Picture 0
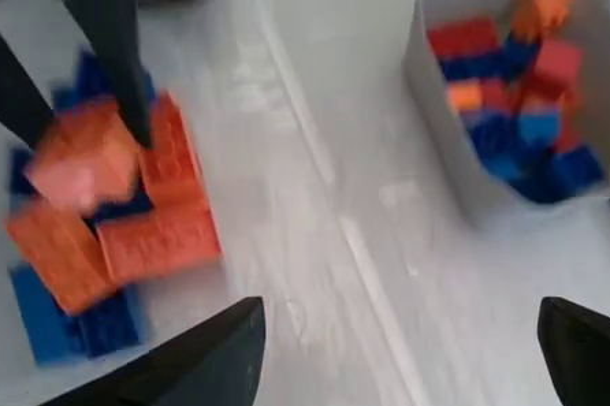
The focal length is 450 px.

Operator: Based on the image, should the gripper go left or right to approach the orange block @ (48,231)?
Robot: left
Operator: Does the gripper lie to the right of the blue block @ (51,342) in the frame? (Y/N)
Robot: Y
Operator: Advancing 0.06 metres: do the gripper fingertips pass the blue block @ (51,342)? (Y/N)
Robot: N
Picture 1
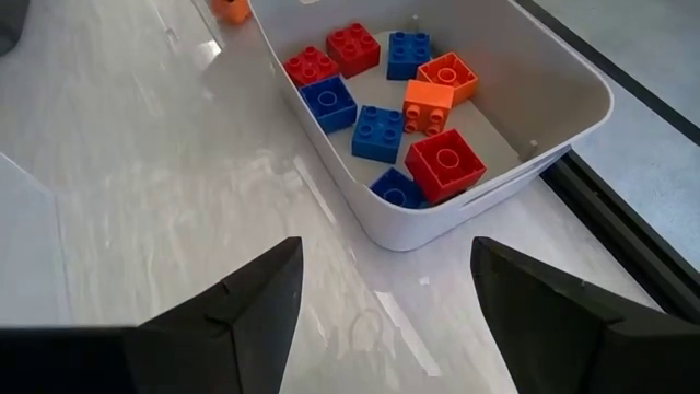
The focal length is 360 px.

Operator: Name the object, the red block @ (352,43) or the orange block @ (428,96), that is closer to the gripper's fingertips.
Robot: the orange block
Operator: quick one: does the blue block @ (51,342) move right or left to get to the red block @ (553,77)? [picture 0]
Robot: right
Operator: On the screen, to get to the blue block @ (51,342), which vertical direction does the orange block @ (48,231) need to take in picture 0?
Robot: down
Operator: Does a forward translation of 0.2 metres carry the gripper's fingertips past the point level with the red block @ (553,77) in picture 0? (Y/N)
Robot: N
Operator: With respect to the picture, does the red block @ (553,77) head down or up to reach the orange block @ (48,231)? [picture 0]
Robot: down
